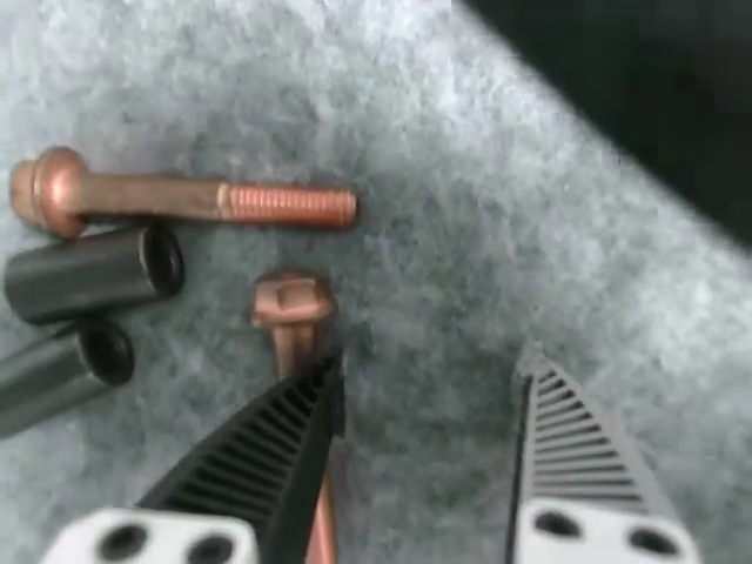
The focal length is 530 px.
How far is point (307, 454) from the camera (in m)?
0.098
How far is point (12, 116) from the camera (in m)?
0.126
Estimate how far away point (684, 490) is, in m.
0.115
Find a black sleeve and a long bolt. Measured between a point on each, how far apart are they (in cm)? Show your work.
Black sleeve: at (94, 272), depth ≈ 11.2 cm
Long bolt: at (176, 200), depth ≈ 11.3 cm
Offset in the image plane ≈ 2.3 cm
Depth offset = 11.3 - 11.2 = 0.1 cm
Distance = √(offset in the image plane² + depth offset²) = √(2.3² + 0.1²) = 2.3 cm
